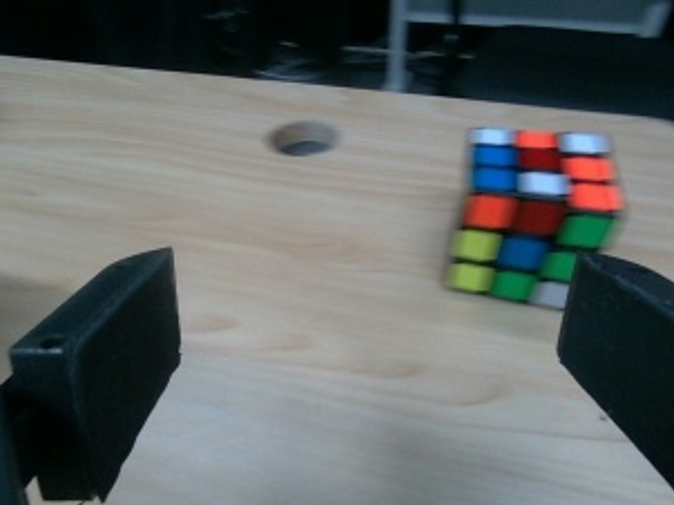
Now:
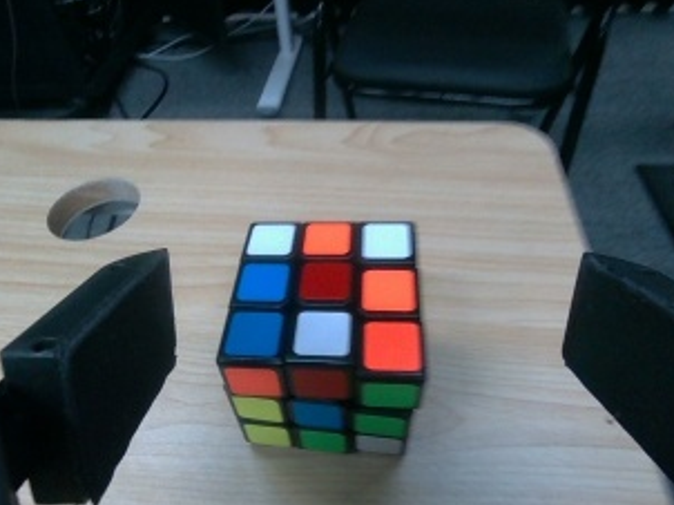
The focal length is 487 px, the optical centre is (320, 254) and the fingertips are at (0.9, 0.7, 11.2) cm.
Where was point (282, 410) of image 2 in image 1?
[497, 245]
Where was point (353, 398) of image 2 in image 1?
[555, 235]
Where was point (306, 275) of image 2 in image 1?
[524, 156]
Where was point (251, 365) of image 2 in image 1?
[493, 195]
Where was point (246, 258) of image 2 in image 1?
[477, 144]
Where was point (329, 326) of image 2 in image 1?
[546, 181]
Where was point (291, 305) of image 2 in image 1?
[515, 169]
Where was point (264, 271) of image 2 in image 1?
[493, 151]
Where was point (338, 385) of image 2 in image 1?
[549, 219]
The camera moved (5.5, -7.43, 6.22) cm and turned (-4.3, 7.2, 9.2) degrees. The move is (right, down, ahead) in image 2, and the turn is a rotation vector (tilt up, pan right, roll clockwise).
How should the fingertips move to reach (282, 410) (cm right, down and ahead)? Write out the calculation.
Match in image 1: (497, 245)
Lens distortion: small
Corrected for the turn = (497, 245) rotated by (4.3, -7.2, -9.2) degrees = (425, 187)
Disparity in y = 187 - 410 = -223 px
Pixels from centre = 187 - 254 = -67 px
Depth = (focal length × move down - pixels from centre × move ahead) / disparity = (487 × (-7.43) - (-67) × 6.22) / (-223) = (-3618.41 - (-416.74)) / (-223) = -3201.67 / (-223) = 14.4 cm
Right of the camera = (x - centre x) × depth / focal length = (282 - 320) × 14.4 / 487 = -1.1 cm
Down from the camera = (y - centre y) × depth / focal length = (410 - 254) × 14.4 / 487 = 4.6 cm
From the fingertips = (right, down, depth) - fingertips = (-1.1, 4.6, 14.4) - (0.9, 0.7, 11.2) = (-2.0, 3.9, 3.2) cm
If I closed now, would that point be between the fingertips? no
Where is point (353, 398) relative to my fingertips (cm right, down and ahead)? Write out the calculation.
Match in image 1: (555, 235)
Lens distortion: small
Corrected for the turn = (555, 235) rotated by (4.3, -7.2, -9.2) degrees = (477, 169)
Disparity in y = 169 - 398 = -229 px
Pixels from centre = 169 - 254 = -85 px
Depth = (focal length × move down - pixels from centre × move ahead) / disparity = (487 × (-7.43) - (-85) × 6.22) / (-229) = (-3618.41 - (-528.7)) / (-229) = -3089.71 / (-229) = 13.5 cm
Right of the camera = (x - centre x) × depth / focal length = (353 - 320) × 13.5 / 487 = 0.9 cm
Down from the camera = (y - centre y) × depth / focal length = (398 - 254) × 13.5 / 487 = 4.0 cm
From the fingertips = (right, down, depth) - fingertips = (0.9, 4.0, 13.5) - (0.9, 0.7, 11.2) = (0.0, 3.3, 2.3) cm
If I closed now, would that point be between the fingertips? no
